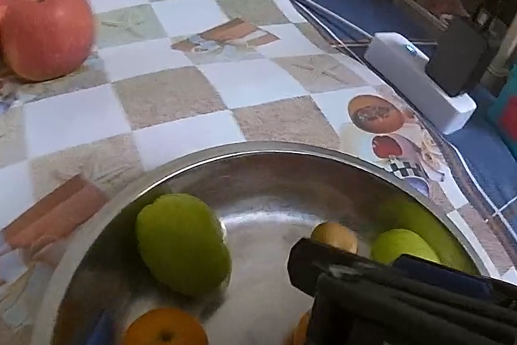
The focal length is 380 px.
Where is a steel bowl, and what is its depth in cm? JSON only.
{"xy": [270, 192], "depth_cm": 20.7}
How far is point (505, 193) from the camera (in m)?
0.242
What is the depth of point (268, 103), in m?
0.255
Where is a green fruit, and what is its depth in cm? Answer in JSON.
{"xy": [181, 236], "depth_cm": 16.0}
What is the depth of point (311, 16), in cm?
36.5
